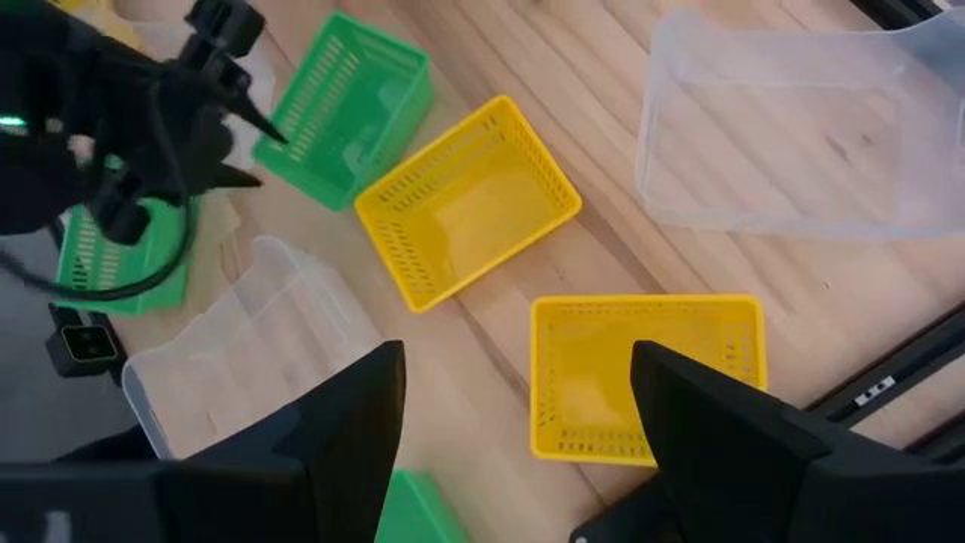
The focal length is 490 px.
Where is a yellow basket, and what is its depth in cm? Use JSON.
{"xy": [477, 196], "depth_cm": 43.6}
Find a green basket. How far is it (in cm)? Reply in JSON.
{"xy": [356, 100], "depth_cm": 48.1}
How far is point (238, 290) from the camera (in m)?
0.489
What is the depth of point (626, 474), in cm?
37.6
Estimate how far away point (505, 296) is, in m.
0.419
